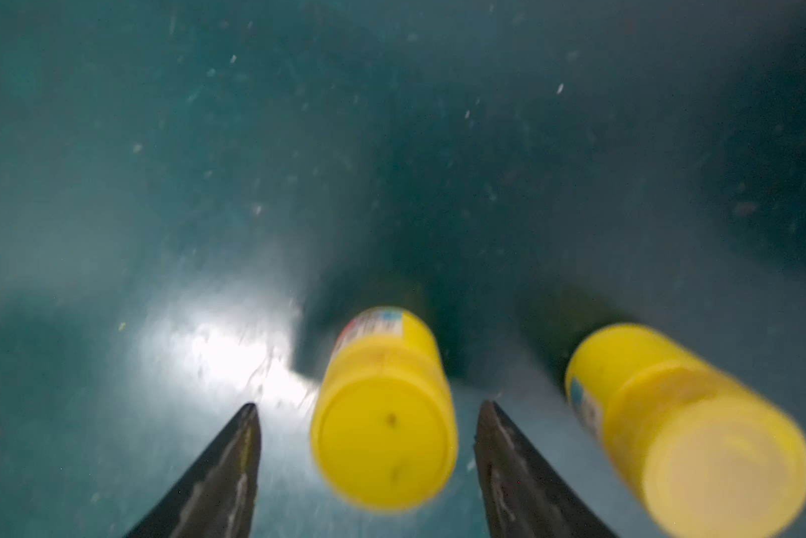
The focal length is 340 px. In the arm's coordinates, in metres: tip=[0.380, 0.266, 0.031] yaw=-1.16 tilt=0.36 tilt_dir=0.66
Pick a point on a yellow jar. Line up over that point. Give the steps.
Yellow jar: at (385, 431)
Going straight down, the gripper lands at: (363, 423)
Gap right in the image ≈ 0.007 m
Gap up in the image ≈ 0.013 m, after correcting for the viewing angle (in raw pixels, the point is below the landing spot)
Image right, in the arm's axes = (cos(yaw), sin(yaw)) = (cos(-1.16), sin(-1.16)) = (0.399, -0.917)
Image up, in the arm's axes = (-sin(yaw), cos(yaw)) = (0.917, 0.399)
Move = gap right × image right + gap up × image up = 0.007 × (0.399, -0.917) + 0.013 × (0.917, 0.399) = (0.015, -0.001) m
Goal = tip + move = (0.380, 0.266) + (0.015, -0.001) = (0.395, 0.265) m
Distance to move = √(0.015² + (-0.001)²) = 0.015 m
Lined up already (within 0.02 m)? 0.015 < 0.02, so yes
